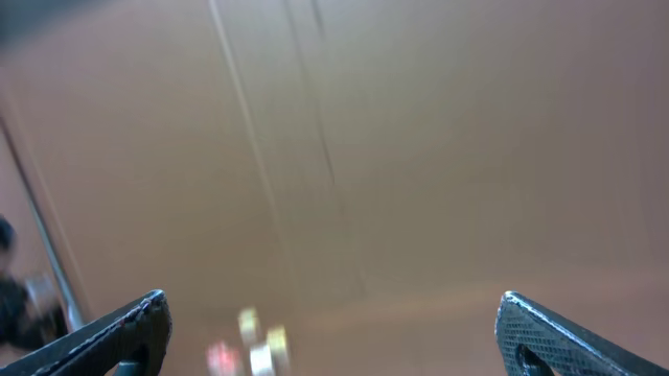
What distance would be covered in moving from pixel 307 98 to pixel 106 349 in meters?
0.595

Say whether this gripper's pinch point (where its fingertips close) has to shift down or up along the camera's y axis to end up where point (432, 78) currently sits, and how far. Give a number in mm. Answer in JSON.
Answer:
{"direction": "up", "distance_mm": 215}

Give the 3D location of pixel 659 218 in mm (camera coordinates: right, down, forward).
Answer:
(501, 50, 514)

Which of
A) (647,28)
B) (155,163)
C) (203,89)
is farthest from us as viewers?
(155,163)

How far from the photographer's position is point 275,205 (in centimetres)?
68.8

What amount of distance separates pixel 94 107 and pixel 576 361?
962mm

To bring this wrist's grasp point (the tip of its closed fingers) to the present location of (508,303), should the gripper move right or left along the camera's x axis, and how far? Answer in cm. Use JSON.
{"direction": "right", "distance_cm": 4.7}

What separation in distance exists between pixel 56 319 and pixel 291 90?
489 mm

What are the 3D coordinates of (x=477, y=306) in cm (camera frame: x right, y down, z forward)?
(23.9, 19.7, 55.3)

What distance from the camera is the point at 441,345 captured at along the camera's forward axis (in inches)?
18.98

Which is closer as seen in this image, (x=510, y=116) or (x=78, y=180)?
(x=510, y=116)

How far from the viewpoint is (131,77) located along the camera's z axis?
73.7cm

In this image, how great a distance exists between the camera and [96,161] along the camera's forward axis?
81.6 centimetres

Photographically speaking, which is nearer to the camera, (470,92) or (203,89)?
(470,92)

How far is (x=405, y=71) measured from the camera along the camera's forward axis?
0.576 metres

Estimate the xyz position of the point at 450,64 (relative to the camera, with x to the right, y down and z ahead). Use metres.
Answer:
(0.195, -0.201, 0.555)

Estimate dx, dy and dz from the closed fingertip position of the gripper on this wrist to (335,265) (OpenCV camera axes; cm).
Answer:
(0.7, 12.3, 58.0)

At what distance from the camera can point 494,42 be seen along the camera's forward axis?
0.531 meters

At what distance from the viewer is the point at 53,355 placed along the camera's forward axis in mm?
60

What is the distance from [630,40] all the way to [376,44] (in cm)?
36.7

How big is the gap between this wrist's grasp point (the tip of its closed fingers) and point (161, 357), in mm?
47

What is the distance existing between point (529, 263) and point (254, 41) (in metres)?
0.636

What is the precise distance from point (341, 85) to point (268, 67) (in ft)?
0.486

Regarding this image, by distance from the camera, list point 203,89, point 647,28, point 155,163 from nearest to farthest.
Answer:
point 647,28 < point 203,89 < point 155,163

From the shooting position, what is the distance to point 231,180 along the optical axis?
2.322 feet

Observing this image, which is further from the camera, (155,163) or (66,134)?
(66,134)

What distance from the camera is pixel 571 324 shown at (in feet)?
0.239
